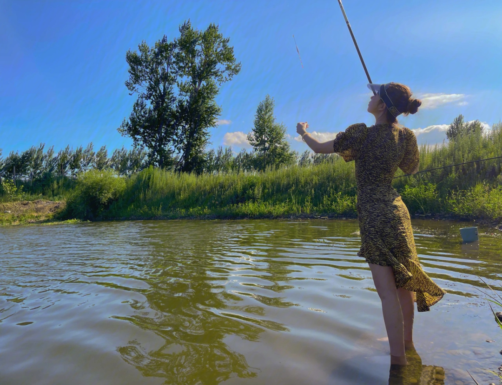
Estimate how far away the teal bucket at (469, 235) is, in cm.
537.1
